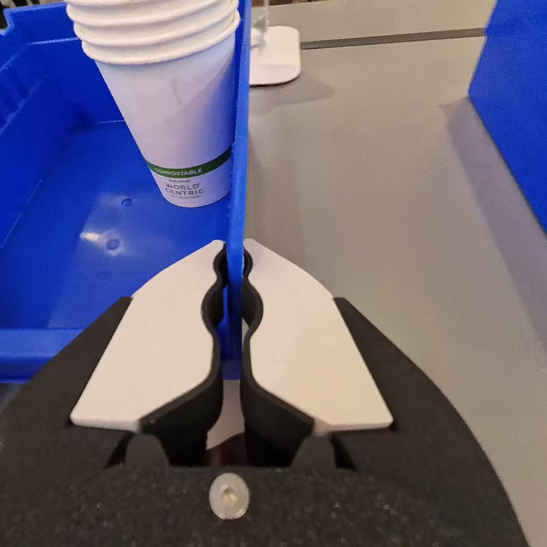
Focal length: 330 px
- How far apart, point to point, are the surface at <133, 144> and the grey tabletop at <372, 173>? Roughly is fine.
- About 219 millimetres.
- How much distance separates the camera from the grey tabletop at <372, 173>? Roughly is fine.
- Roughly 280 millimetres from the viewpoint.
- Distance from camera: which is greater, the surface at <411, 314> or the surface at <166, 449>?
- My answer is the surface at <411, 314>.
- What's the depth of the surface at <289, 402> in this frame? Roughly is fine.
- Roughly 68 millimetres.
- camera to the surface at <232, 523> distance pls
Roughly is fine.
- I'd say 47 millimetres.
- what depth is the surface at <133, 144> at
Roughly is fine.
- The camera is 300 millimetres from the surface at <133, 144>.
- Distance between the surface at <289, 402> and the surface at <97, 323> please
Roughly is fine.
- approx 52 millimetres
